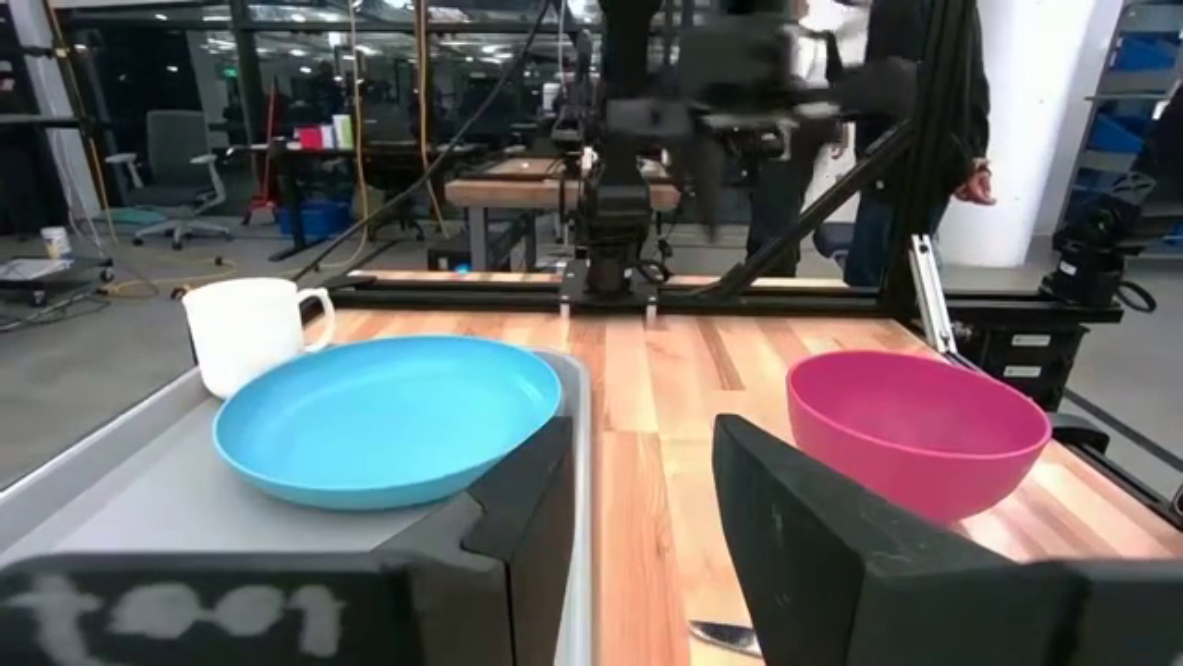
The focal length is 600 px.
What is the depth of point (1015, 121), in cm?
357.2
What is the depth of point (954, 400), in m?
0.439
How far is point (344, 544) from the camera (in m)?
0.371
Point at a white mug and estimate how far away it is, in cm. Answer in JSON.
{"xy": [241, 311], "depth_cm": 50.9}
